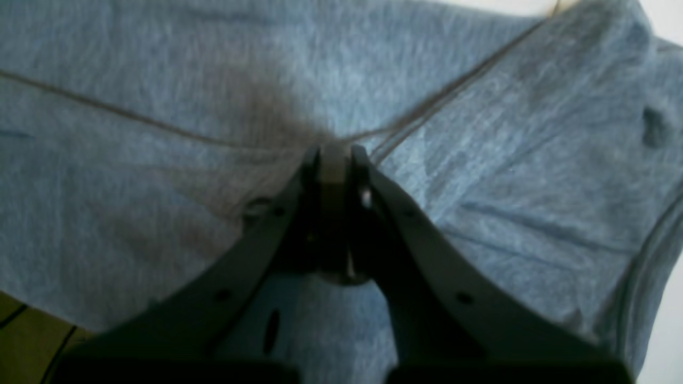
Camera-to-spot at pixel column 415, row 61 range?
(A) 28 cm
(B) 16 cm
(C) 9 cm
(D) 50 cm
B
Checking: how far is the spot at pixel column 190, row 252 from my camera right now?
(A) 7 cm
(B) 3 cm
(C) 14 cm
(D) 2 cm
C
How far from the camera would you say the spot at pixel column 233, row 205 is?
(A) 28 cm
(B) 55 cm
(C) 108 cm
(D) 14 cm
D
